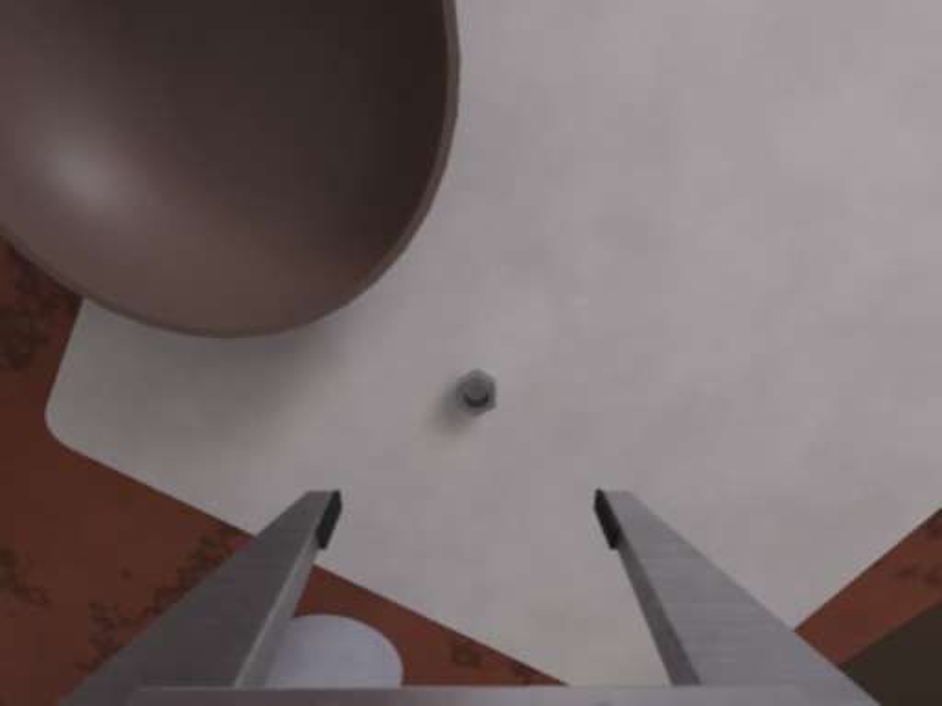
Operator: Robot, how far up or down in your own frame do you need to shift to line up with the surface at (x=311, y=122)?
Robot: Up by 97 millimetres
Operator: How far do I need to slide sideways to line up with the nut?
Robot: Right by 3 millimetres
Operator: Where does the bowl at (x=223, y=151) sit laterally compared with the fingertips?
Robot: Left by 86 millimetres
Operator: camera to the nut distance pls
Robot: 179 millimetres
Operator: How far must the jaws travel forward to reach the level of the bowl?
Robot: 76 millimetres
Operator: How far must you still advance to be level with the surface at (x=328, y=398)?
Robot: 77 millimetres
Operator: how much left or right till im lined up with the surface at (x=630, y=342)
Robot: Right by 67 millimetres
